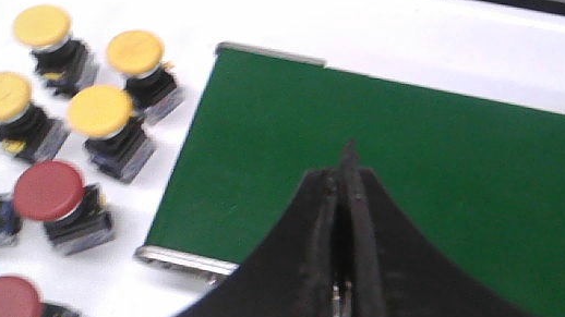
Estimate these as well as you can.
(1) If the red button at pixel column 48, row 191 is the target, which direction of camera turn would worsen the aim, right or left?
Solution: right
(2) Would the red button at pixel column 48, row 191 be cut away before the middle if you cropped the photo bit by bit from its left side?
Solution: yes
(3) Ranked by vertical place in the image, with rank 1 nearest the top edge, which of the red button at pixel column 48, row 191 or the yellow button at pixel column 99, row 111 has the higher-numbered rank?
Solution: the red button
